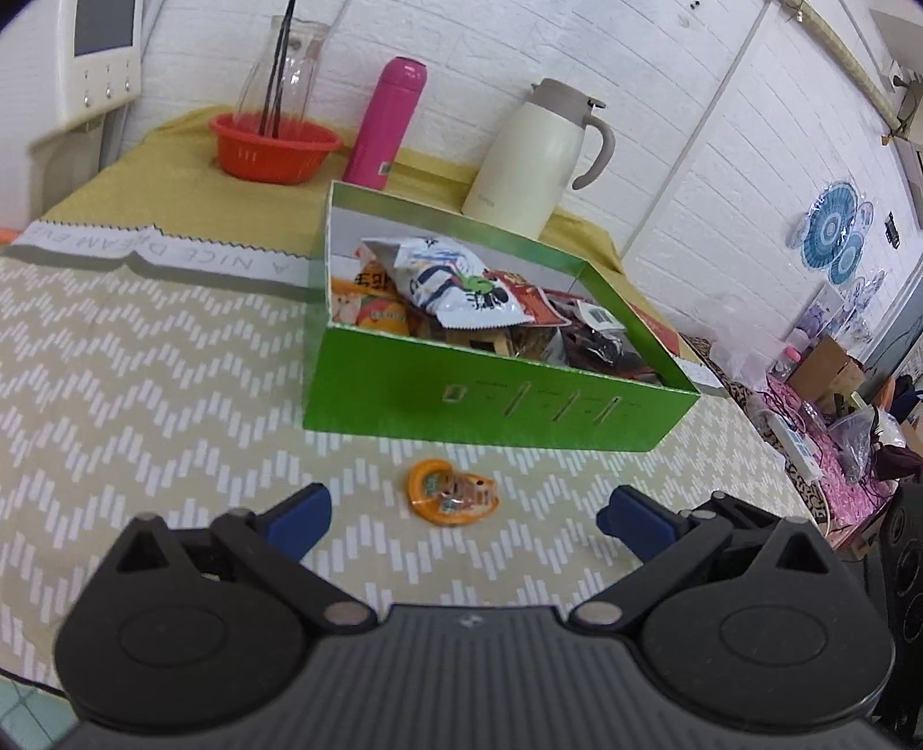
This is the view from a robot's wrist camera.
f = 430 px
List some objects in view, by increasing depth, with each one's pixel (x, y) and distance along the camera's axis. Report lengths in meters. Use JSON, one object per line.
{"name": "green box", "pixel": [357, 381], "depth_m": 0.201}
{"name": "orange snack packet", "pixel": [440, 494], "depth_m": 0.207}
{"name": "orange snack packet", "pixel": [352, 303], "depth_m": 0.254}
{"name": "glass pitcher", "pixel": [272, 102], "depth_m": 0.401}
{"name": "red plastic bowl", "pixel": [301, 147], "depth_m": 0.405}
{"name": "pink thermos bottle", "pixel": [395, 97], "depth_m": 0.472}
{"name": "white power strip", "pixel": [796, 449], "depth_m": 0.747}
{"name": "cardboard box", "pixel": [814, 376], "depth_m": 1.221}

